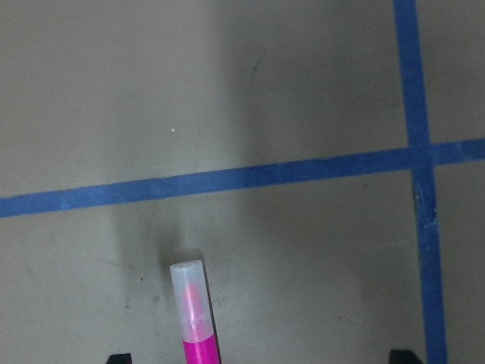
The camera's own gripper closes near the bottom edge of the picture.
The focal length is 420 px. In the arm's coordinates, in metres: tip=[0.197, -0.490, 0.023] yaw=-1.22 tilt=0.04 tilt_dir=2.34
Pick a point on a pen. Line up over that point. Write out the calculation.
Pen: at (202, 353)
Where the gripper would land: (255, 326)
Gap right in the picture ≈ -0.024 m
Gap up in the picture ≈ -0.011 m
Picture right, in the arm's axes = (cos(yaw), sin(yaw)) = (cos(-1.22), sin(-1.22)) = (0.344, -0.939)
Picture up, in the arm's axes = (-sin(yaw), cos(yaw)) = (0.939, 0.344)
Move = gap right × picture right + gap up × picture up = -0.024 × (0.344, -0.939) + (-0.011) × (0.939, 0.344) = (-0.019, 0.019) m
New position = tip + move = (0.197, -0.490) + (-0.019, 0.019) = (0.178, -0.471) m
Distance to move = √((-0.019)² + 0.019²) = 0.027 m
Lined up before the move (within 0.02 m)? 0.027 ≥ 0.02, so no
